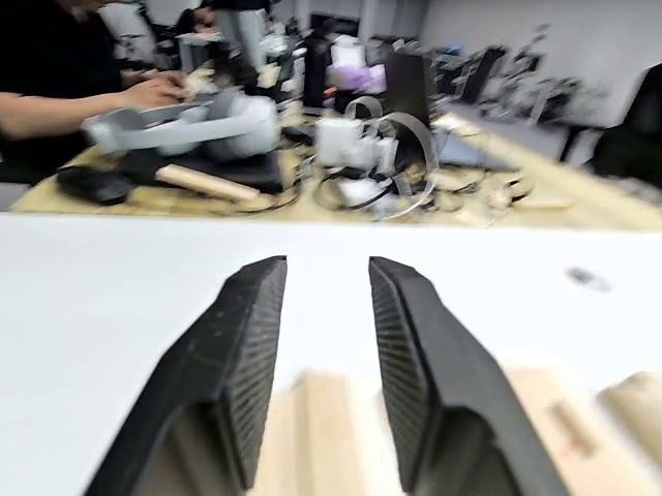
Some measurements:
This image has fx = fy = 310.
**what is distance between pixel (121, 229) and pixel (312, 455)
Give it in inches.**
Estimated: 12.7 in.

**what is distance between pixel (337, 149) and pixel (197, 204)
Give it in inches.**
Estimated: 10.2 in.

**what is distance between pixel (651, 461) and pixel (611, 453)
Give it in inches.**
Estimated: 2.4 in.

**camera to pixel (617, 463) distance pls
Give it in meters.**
That's 0.194 m.

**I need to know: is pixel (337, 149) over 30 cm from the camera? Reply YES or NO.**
YES

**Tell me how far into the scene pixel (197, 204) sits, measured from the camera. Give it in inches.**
17.5 in from the camera.

